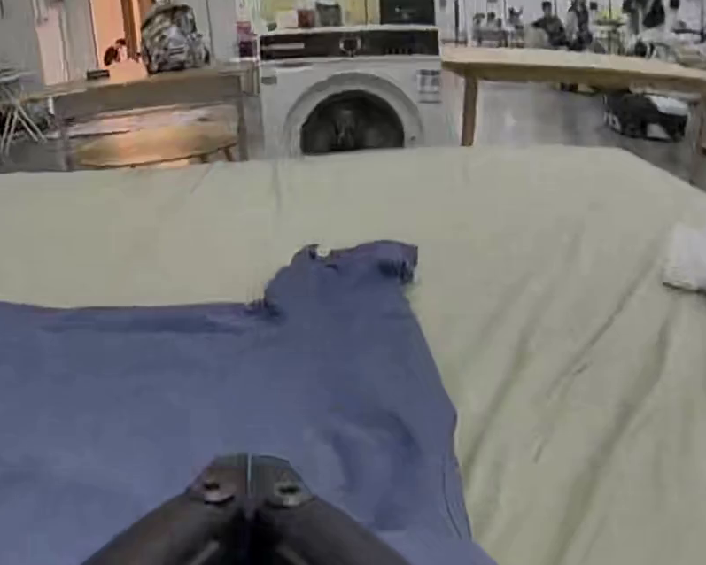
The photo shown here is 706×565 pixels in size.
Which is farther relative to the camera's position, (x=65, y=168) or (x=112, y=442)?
(x=65, y=168)

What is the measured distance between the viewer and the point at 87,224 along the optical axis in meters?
0.761

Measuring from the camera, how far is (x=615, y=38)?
5.647m

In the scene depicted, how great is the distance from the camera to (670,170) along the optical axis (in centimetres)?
313.9

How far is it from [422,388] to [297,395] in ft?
0.354

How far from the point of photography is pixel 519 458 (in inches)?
14.40

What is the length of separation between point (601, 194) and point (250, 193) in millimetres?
647

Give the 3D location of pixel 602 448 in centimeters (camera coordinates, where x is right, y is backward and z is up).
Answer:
(20.3, -36.6, -13.2)

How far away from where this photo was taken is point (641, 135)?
381.7 centimetres

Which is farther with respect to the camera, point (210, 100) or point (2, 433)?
point (210, 100)

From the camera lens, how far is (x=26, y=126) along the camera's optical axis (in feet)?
13.822

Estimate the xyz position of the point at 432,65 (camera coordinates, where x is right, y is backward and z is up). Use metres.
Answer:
(0.277, -1.517, 0.684)

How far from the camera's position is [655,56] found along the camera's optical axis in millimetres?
3567

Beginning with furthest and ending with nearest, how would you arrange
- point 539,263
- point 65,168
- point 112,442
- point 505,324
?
point 65,168
point 539,263
point 505,324
point 112,442

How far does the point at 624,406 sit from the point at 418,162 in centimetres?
72.8

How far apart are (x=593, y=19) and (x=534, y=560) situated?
7151mm

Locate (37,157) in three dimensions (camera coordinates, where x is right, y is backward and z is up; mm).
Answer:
(-2835, -3849, 1127)

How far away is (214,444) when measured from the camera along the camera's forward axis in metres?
0.377

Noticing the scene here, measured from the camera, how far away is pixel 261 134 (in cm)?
161.9

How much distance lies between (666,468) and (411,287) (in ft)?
1.112

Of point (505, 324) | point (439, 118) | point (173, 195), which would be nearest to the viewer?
point (505, 324)

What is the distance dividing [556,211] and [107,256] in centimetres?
70.1
